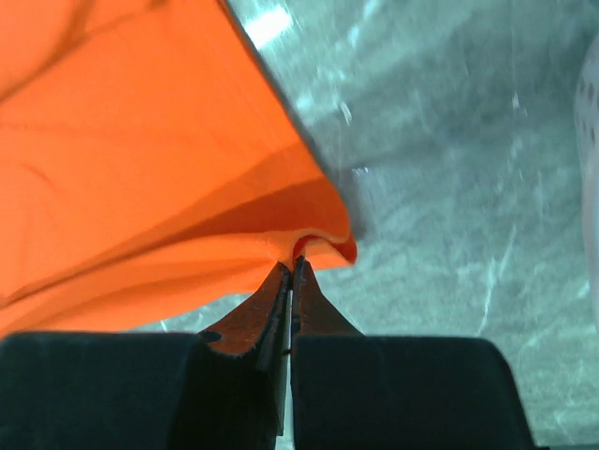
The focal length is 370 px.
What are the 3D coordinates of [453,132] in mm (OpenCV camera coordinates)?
(65, -40, 163)

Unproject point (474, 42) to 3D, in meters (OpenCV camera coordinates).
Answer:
(0.066, -0.071, 0.143)

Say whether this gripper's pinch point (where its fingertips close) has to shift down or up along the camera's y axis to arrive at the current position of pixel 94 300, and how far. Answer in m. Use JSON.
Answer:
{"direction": "down", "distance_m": 0.041}

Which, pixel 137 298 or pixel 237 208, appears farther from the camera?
pixel 137 298

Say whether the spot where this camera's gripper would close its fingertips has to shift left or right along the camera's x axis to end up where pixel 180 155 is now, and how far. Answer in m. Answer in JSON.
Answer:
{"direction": "left", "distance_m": 0.063}

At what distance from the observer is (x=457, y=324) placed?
222 mm

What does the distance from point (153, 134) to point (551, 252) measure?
0.213m

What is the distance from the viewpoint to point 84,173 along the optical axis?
0.220 metres

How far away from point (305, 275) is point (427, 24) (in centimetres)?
10.8

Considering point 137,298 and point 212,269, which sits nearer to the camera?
point 212,269

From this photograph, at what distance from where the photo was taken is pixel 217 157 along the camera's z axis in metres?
0.194

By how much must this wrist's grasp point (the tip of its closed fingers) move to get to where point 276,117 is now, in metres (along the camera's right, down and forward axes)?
(-0.009, -0.069, 0.026)

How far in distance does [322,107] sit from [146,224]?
136 millimetres

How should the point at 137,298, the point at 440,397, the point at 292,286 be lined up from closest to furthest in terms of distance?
the point at 440,397
the point at 292,286
the point at 137,298

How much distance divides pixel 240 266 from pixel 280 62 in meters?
0.123

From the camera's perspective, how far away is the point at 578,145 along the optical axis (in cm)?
14.4

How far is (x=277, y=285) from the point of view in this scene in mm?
112

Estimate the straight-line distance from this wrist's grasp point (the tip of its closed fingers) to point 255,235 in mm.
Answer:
68

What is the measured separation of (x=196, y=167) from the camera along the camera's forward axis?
0.200m

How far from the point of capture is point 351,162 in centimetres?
18.1

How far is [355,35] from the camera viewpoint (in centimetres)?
15.1

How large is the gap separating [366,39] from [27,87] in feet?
0.589

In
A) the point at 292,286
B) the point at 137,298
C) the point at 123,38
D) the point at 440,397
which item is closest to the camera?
the point at 440,397

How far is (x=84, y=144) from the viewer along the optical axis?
0.208m

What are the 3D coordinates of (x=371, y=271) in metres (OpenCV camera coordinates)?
(0.037, 0.028, 0.214)

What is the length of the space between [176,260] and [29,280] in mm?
148

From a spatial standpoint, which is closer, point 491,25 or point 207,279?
point 491,25
